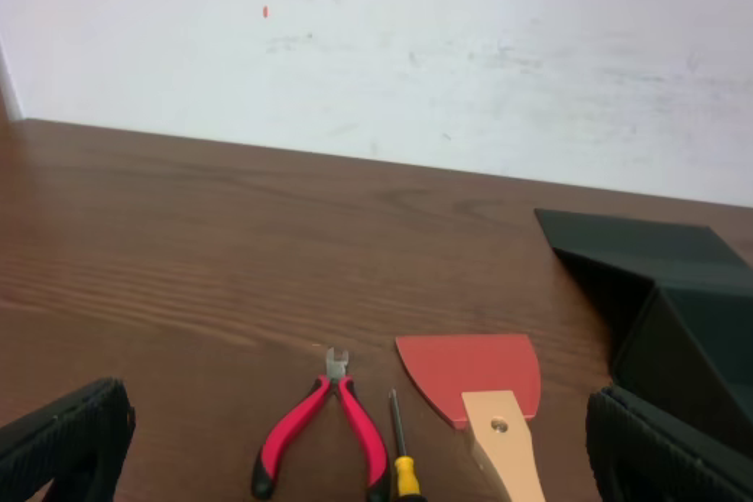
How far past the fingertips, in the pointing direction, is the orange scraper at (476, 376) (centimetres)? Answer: 16.5 centimetres
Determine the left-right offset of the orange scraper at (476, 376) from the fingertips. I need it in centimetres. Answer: Right by 7.4 centimetres
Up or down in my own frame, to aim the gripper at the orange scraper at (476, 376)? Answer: Down
